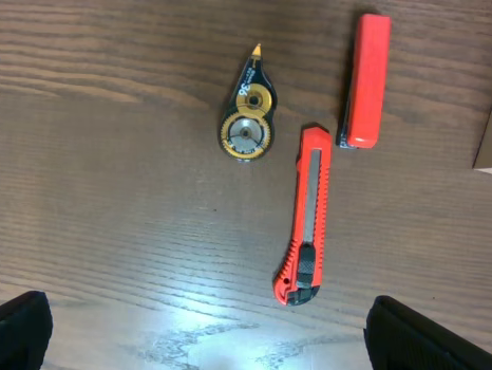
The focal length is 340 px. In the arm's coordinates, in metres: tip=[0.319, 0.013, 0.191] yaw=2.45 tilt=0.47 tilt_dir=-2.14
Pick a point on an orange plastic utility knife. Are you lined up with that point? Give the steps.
Orange plastic utility knife: at (307, 216)
Spot straight below the gripper: (220, 232)
Error right in the image ≈ 0.072 m
Error up in the image ≈ 0.015 m
Image right, in the arm's axes = (cos(yaw), sin(yaw)) = (cos(2.45), sin(2.45)) = (-0.770, 0.638)
Image up, in the arm's axes = (-sin(yaw), cos(yaw)) = (-0.638, -0.770)
Move = error right · image right + error up · image up = 0.072 · (-0.770, 0.638) + 0.015 · (-0.638, -0.770) = (-0.065, 0.034) m
Goal = tip + move = (0.319, 0.013) + (-0.065, 0.034) = (0.254, 0.047) m
Distance to move = √((-0.065)² + 0.034²) = 0.073 m
Lined up (within 0.02 m)? 0.073 ≥ 0.02, so no
